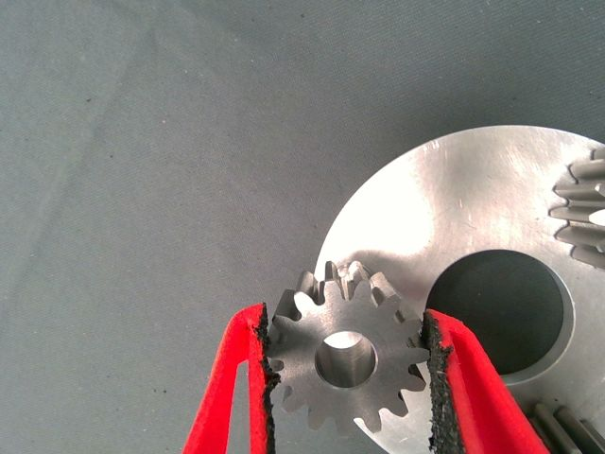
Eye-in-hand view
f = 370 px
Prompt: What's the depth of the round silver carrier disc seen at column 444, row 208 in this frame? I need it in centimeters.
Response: The distance from the camera to the round silver carrier disc seen at column 444, row 208 is 13.0 cm.

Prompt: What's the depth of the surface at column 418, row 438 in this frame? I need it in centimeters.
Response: The distance from the camera to the surface at column 418, row 438 is 14.1 cm.

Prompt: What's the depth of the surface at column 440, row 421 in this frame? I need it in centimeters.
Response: The distance from the camera to the surface at column 440, row 421 is 7.8 cm.

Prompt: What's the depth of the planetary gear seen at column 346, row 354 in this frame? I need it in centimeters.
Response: The distance from the camera to the planetary gear seen at column 346, row 354 is 10.1 cm.

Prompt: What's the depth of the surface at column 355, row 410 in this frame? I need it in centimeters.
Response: The distance from the camera to the surface at column 355, row 410 is 9.0 cm.

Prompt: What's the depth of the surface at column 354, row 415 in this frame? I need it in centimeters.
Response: The distance from the camera to the surface at column 354, row 415 is 9.0 cm.

